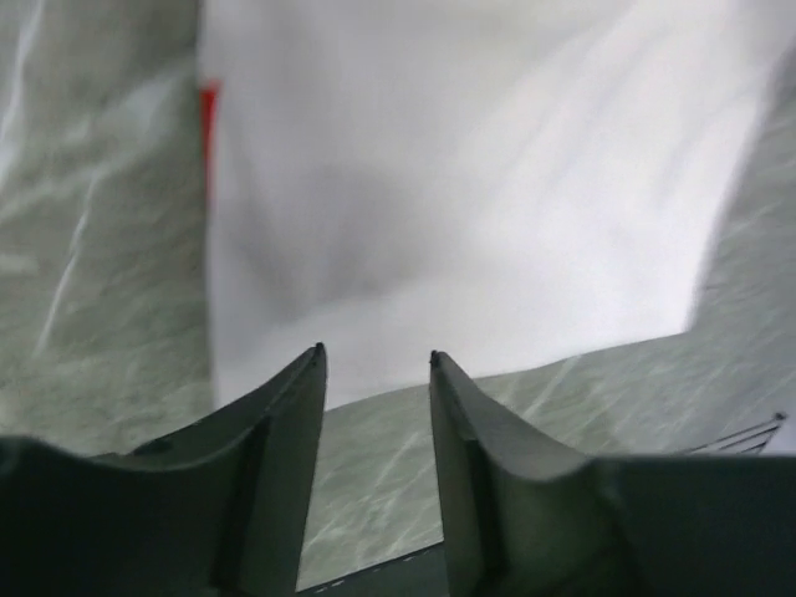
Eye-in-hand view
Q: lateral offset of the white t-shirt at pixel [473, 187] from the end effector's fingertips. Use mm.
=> Right by 35 millimetres
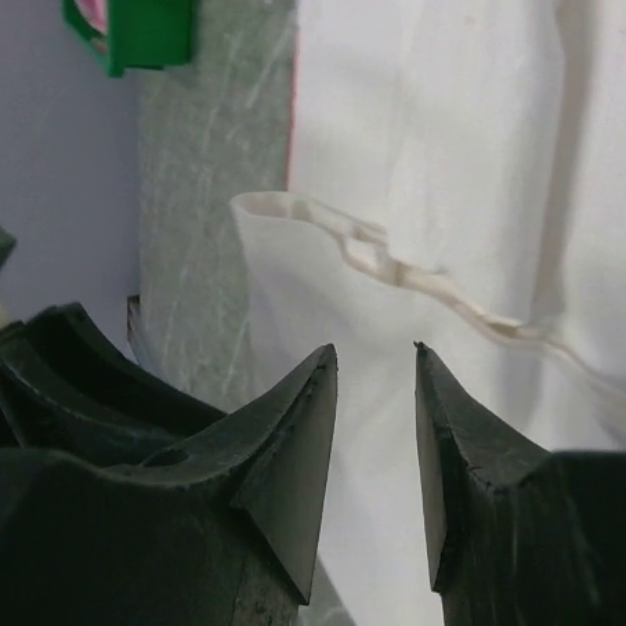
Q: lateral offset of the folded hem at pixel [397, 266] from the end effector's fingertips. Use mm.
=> Right by 6 millimetres
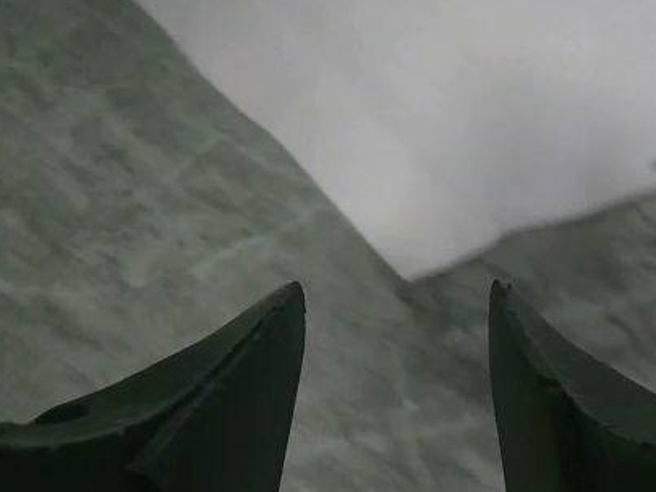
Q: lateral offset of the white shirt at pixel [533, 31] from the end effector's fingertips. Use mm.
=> Right by 35 millimetres
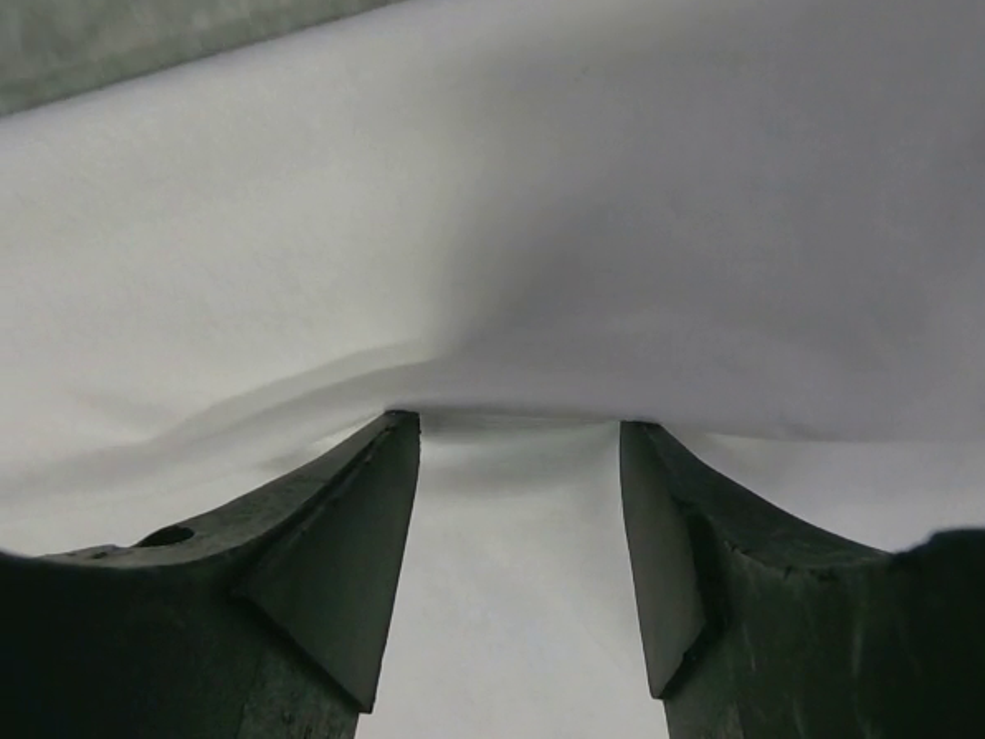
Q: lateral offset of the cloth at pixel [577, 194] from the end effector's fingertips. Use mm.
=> Right by 13 millimetres
